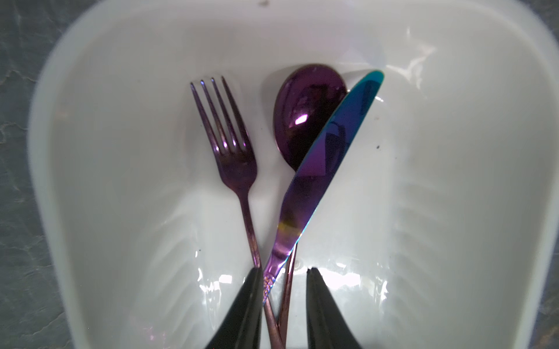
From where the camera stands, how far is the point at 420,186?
0.416 ft

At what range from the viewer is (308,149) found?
0.105 metres

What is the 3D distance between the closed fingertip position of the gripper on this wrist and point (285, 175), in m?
0.055

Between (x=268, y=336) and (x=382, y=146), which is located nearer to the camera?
(x=382, y=146)

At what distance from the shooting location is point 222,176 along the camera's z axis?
4.63 inches

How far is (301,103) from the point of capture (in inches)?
3.86

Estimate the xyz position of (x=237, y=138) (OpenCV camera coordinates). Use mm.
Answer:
(-27, -16, 114)

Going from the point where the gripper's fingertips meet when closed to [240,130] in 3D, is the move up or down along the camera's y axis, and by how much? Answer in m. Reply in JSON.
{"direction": "up", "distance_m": 0.071}

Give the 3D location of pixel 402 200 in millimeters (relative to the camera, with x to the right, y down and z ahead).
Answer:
(79, 20, 129)

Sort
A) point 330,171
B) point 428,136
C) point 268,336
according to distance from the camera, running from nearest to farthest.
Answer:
point 330,171 → point 428,136 → point 268,336

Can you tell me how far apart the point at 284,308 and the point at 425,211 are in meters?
0.117

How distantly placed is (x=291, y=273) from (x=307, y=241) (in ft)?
0.079

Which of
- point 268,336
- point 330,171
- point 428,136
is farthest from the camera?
point 268,336

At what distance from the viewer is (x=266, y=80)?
0.109m

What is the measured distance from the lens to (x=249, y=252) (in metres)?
0.133

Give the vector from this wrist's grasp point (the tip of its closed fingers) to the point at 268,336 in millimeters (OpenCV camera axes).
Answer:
(-10, 68, 53)

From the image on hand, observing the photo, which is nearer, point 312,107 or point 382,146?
point 312,107

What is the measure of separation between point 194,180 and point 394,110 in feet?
0.418

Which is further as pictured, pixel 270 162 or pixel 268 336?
pixel 268 336

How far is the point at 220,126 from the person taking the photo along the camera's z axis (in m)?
0.112

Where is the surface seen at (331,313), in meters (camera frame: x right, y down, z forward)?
(0.016, 0.046, 0.066)

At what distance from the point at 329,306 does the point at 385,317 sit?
0.391ft

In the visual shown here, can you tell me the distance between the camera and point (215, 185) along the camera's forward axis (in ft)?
0.402

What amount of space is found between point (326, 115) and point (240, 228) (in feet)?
0.280

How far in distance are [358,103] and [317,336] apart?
89 millimetres

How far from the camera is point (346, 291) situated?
0.465 ft

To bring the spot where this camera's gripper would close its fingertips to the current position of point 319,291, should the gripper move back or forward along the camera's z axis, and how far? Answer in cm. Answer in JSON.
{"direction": "back", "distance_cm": 1.8}
